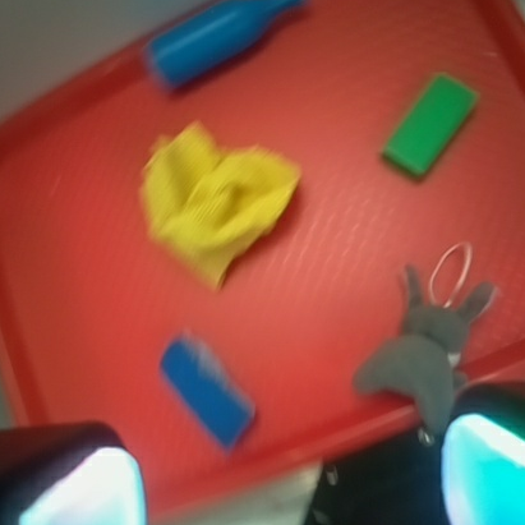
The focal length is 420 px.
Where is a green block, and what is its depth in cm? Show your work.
Pixel: (446, 101)
Opposite edges: (410, 110), (449, 138)
Apparent span = √((449 − 410)² + (138 − 110)²) = 48 px
True span ≈ 3.0 cm
Distance = focal length × true span / apparent span = 420 × 3.0 / 48 = 26.2 cm
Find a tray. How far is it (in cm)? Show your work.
Pixel: (84, 302)
Opposite edges: (229, 63), (370, 442)
Apparent span = √((370 − 229)² + (442 − 63)²) = 404 px
True span ≈ 26.8 cm
Distance = focal length × true span / apparent span = 420 × 26.8 / 404 = 27.9 cm
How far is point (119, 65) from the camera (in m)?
0.297
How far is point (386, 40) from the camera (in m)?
0.274
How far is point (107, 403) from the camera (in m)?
0.291
